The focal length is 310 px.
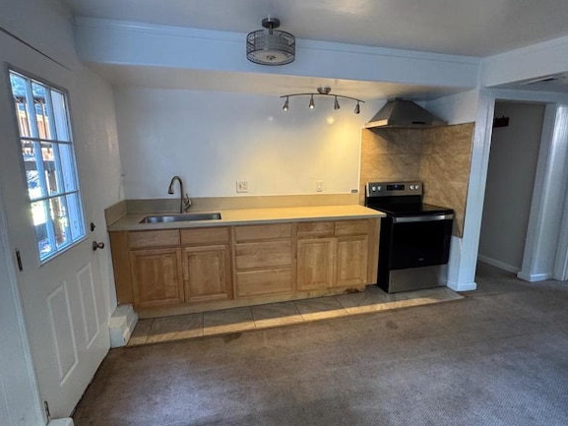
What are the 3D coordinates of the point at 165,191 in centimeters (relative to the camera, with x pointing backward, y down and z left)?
(-311, -21, 115)

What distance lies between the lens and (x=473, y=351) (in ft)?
7.37

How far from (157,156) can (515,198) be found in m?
4.09

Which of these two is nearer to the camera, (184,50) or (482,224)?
(184,50)

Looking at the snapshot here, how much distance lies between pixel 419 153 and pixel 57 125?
3.43 meters

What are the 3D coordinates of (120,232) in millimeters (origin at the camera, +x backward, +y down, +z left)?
(-2517, 156, 1282)

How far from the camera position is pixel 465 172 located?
3059mm

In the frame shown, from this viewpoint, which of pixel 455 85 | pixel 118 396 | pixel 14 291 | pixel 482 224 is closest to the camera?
pixel 14 291

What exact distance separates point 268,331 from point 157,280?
1020 millimetres

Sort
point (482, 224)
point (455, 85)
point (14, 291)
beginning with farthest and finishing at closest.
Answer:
point (482, 224), point (455, 85), point (14, 291)

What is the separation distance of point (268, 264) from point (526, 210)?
3121 millimetres

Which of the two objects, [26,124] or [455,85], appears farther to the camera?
[455,85]

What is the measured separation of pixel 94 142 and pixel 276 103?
1685mm

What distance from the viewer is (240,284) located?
2.86m

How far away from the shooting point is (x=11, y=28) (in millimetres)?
1419

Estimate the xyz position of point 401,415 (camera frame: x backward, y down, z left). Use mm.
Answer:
(-1688, 1114, -645)

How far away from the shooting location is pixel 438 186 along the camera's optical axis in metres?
3.45

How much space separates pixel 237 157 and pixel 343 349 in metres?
2.04

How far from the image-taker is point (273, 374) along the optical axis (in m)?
2.04

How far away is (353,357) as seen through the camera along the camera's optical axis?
2.20 m

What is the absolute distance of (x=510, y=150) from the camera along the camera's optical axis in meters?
3.79

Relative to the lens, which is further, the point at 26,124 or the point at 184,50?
the point at 184,50

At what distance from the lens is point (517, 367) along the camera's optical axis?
6.78ft
